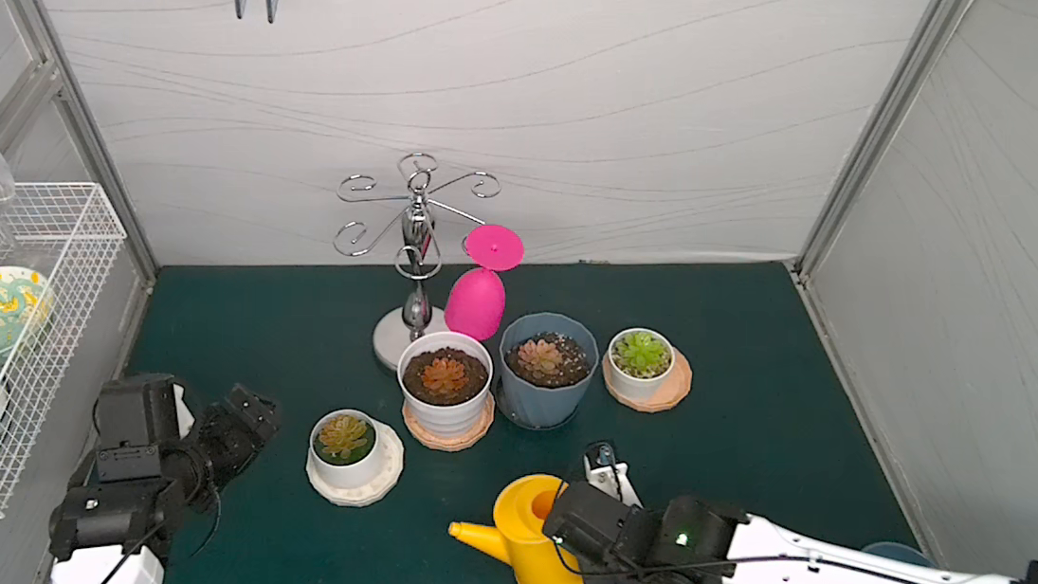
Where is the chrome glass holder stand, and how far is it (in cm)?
(415, 216), 91.0 cm
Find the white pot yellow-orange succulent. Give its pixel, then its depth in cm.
(346, 445), 92.0 cm
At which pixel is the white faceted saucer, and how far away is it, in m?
(391, 468), 0.981 m
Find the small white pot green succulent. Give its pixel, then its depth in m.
(640, 357), 0.983 m
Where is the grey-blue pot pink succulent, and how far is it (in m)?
(545, 360), 0.980 m
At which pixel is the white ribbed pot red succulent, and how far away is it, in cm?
(446, 375), 95.8 cm
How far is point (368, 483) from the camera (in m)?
0.962
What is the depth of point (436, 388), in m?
0.952
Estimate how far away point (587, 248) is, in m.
1.247
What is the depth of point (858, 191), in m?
1.125
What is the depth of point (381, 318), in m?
1.136
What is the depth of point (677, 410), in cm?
104.9
